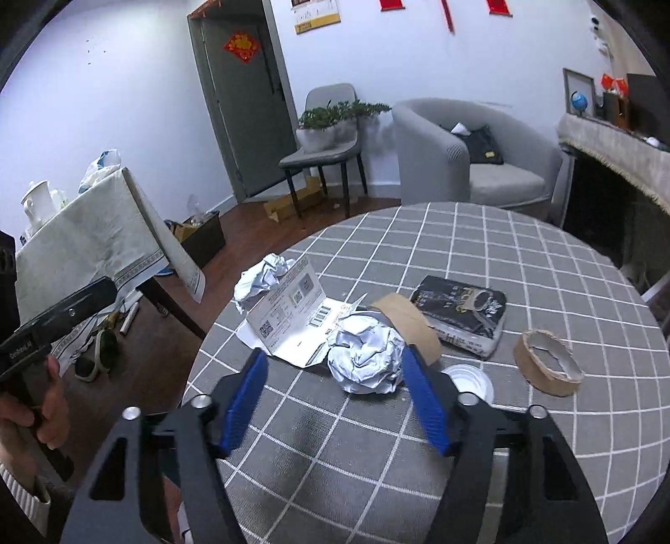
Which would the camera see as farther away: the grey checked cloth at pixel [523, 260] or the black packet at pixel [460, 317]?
grey checked cloth
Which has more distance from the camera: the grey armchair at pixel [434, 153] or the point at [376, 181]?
point at [376, 181]
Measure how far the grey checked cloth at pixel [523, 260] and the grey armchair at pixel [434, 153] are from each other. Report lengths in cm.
66.6
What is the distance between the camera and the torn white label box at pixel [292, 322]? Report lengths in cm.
20.1
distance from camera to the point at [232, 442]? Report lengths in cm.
6.3
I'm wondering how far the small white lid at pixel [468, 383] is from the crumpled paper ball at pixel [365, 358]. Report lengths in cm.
6.7
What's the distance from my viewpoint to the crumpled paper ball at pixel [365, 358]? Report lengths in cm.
14.0
